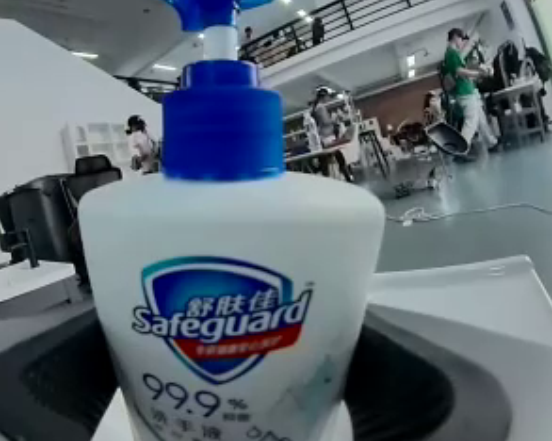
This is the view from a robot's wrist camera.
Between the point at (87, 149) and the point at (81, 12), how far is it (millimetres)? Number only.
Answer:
4438
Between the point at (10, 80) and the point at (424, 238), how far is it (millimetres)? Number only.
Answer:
4468
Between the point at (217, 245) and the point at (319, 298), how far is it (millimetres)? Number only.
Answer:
29
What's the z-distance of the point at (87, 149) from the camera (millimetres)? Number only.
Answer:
3333
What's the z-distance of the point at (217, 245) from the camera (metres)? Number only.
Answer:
0.064
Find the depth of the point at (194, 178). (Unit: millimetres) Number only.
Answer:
67
